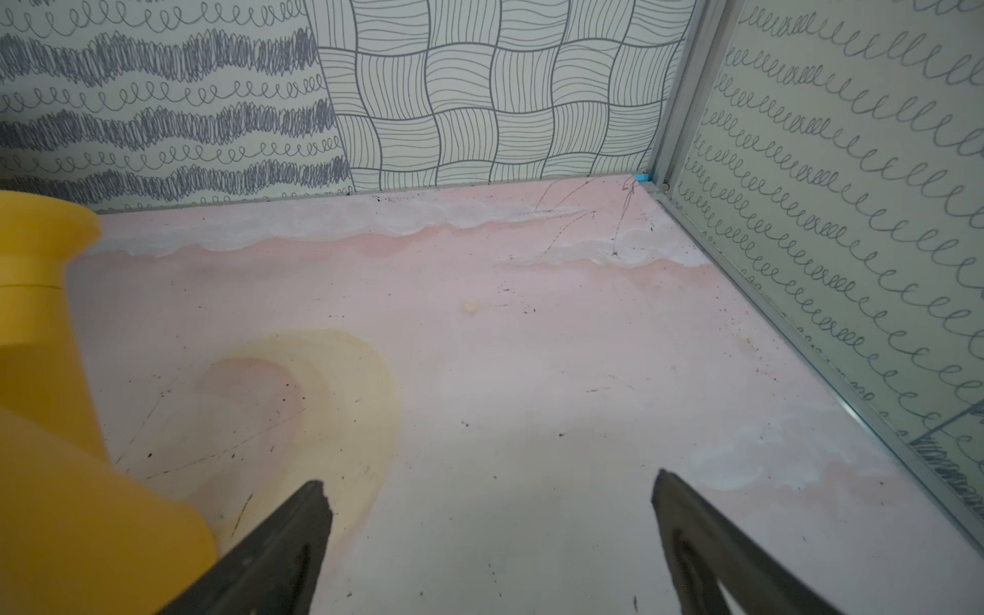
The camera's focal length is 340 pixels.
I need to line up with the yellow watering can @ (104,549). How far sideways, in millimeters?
120 millimeters left
